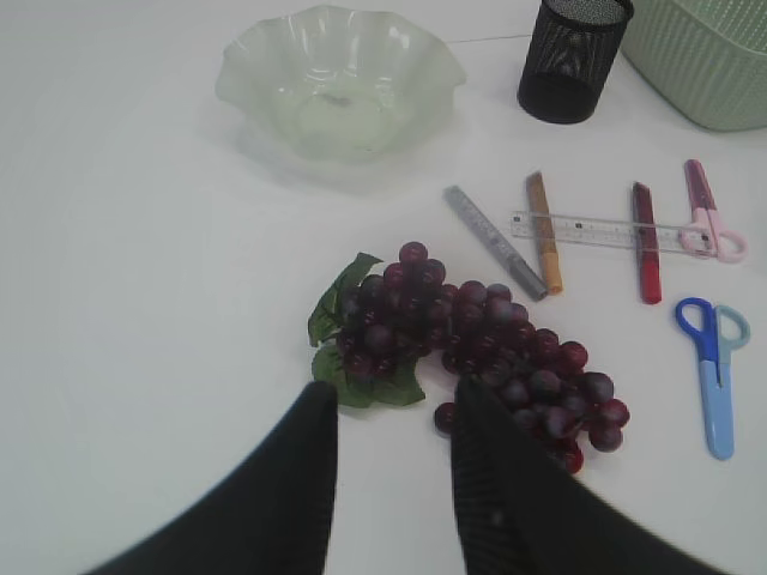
Operator: Suppose two grippers wait at opposite side edges of the image. Which one, right or left, has the longer reach to the blue scissors?
Robot: left
Operator: Suppose the gripper grabbed at its current spot and missed the blue scissors; from the camera's view, was the blue scissors to the left or right of the miss?
Robot: right
Operator: Working up from the photo's lower edge, would the grape at (605, 436) be met later than the blue scissors?
Robot: no
